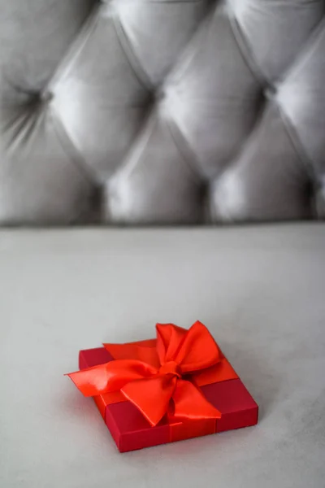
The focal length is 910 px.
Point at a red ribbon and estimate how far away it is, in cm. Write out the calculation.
Location: (161, 373)
Edge pixels: (73, 380), (231, 368)
Size in pixels = sqrt((231 - 73)^2 + (380 - 368)^2) = 158 px
Physical size: about 16.0 cm
Depth = focal length * physical size / size in pixels = 910 * 16.0 / 158 = 92.2 cm
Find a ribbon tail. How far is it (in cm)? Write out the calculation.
Location: (110, 376)
Edge pixels: (75, 384), (155, 368)
Size in pixels = sqrt((155 - 75)^2 + (384 - 368)^2) = 82 px
Physical size: about 8.2 cm
Depth = focal length * physical size / size in pixels = 910 * 8.2 / 82 = 91.0 cm
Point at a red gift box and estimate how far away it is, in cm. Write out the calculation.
Location: (168, 425)
Edge pixels: (74, 381), (257, 409)
Size in pixels = sqrt((257 - 74)^2 + (409 - 381)^2) = 185 px
Physical size: about 18.1 cm
Depth = focal length * physical size / size in pixels = 910 * 18.1 / 185 = 89.0 cm
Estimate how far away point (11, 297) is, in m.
1.144
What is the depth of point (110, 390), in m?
0.905
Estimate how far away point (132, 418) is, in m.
0.871
